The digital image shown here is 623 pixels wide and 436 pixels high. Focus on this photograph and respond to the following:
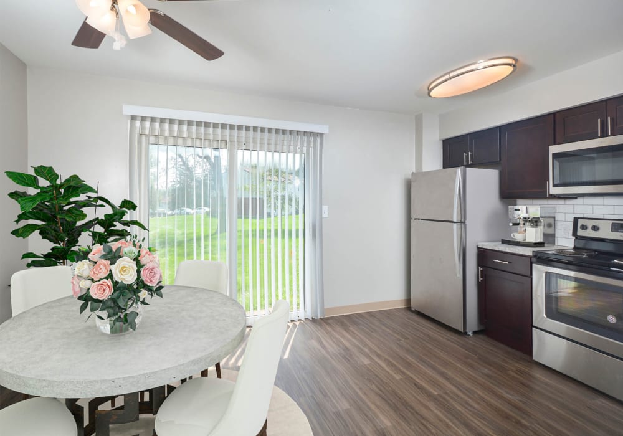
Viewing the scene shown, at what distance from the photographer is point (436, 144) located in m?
4.27

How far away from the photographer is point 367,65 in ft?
9.14

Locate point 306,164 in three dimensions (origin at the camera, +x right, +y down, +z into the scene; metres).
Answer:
(-0.05, -0.63, 3.80)

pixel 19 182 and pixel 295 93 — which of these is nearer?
pixel 19 182

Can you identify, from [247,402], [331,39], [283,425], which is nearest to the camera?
[247,402]

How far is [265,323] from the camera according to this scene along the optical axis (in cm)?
118

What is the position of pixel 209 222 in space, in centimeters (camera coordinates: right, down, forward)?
(-108, 4, 342)

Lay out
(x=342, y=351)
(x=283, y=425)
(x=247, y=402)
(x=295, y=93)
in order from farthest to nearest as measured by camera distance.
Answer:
(x=295, y=93) → (x=342, y=351) → (x=283, y=425) → (x=247, y=402)

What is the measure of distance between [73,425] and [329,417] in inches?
53.8

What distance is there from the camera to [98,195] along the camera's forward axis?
3084 mm

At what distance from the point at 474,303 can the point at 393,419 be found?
1.83m

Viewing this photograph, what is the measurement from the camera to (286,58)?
268 cm

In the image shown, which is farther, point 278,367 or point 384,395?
point 278,367

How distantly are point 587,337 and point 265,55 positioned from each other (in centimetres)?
326

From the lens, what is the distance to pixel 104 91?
3.10 m

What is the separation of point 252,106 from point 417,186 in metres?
2.16

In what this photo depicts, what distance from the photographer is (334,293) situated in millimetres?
3971

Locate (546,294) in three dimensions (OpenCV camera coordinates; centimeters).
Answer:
(195, 64, 269)

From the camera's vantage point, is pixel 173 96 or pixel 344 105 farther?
pixel 344 105

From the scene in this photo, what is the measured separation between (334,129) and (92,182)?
2.64m

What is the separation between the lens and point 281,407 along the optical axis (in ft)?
7.01

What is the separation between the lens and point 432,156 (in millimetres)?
4238

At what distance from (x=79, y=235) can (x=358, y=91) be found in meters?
2.93
